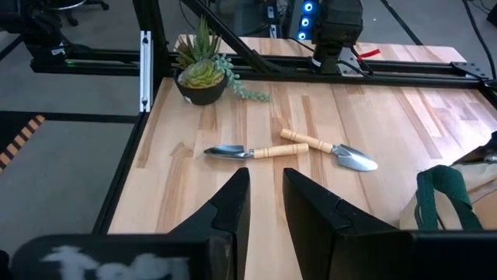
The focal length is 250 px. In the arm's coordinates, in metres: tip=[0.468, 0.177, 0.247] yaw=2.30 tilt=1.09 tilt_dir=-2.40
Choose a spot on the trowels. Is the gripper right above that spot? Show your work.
Trowels: at (241, 152)
Going straight down, the gripper lands: below the image
Error right in the image ≈ -0.025 m
Error up in the image ≈ 0.206 m
Image right, in the arm's axes = (cos(yaw), sin(yaw)) = (cos(2.30), sin(2.30)) = (-0.666, 0.746)
Image up, in the arm's axes = (-sin(yaw), cos(yaw)) = (-0.746, -0.666)
Move = error right × image right + error up × image up = -0.025 × (-0.666, 0.746) + 0.206 × (-0.746, -0.666) = (-0.137, -0.156) m
Target = tip + move = (0.468, 0.177) + (-0.137, -0.156) = (0.331, 0.021) m
Length of the move = √((-0.137)² + (-0.156)²) = 0.208 m
Lined up (within 0.02 m)? 0.208 ≥ 0.02, so no
